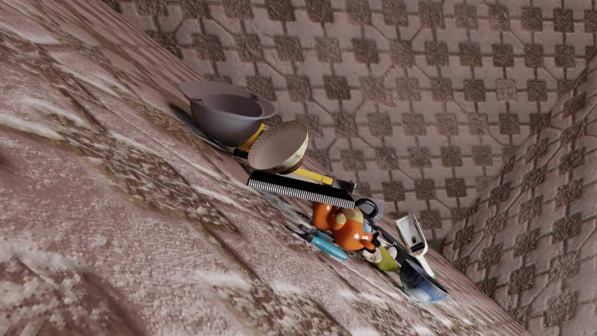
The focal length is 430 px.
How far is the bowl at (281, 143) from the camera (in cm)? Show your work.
Edges: (250, 147), (306, 147)
Real size ≈ 12.3 cm
Apparent size = 306 − 250 = 56 px
Distance from the camera = focal length × real size ÷ apparent size = 430 × 12.3 ÷ 56 = 94.4 cm
